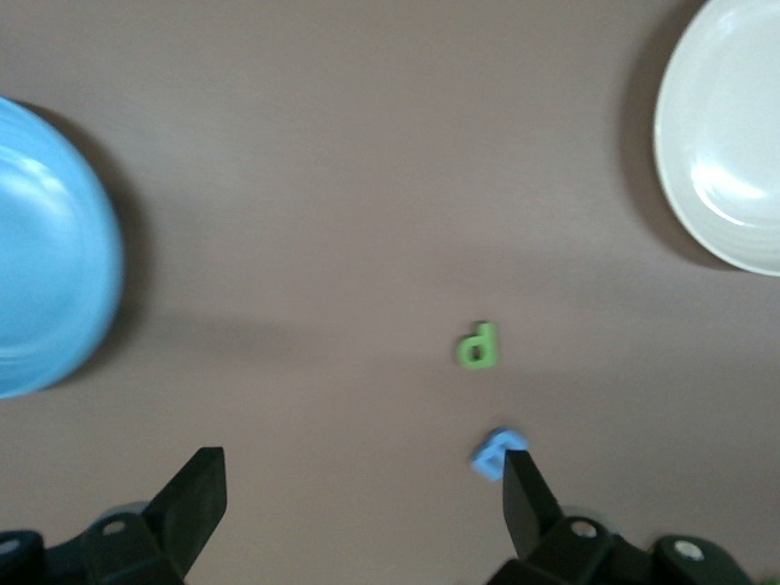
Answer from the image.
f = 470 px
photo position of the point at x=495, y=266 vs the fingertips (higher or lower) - higher
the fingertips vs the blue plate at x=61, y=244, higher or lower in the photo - lower
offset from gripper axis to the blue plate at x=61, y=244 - left by 20.5 centimetres, then up by 8.4 centimetres
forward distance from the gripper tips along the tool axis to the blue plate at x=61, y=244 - 14.6 centimetres
